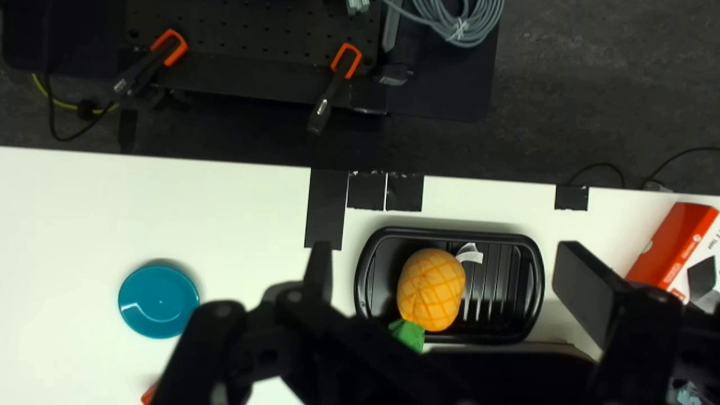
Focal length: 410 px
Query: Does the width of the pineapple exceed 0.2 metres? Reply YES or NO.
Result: NO
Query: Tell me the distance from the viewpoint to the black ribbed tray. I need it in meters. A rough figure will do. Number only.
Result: 0.55
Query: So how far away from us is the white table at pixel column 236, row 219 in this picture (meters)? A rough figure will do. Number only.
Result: 0.54
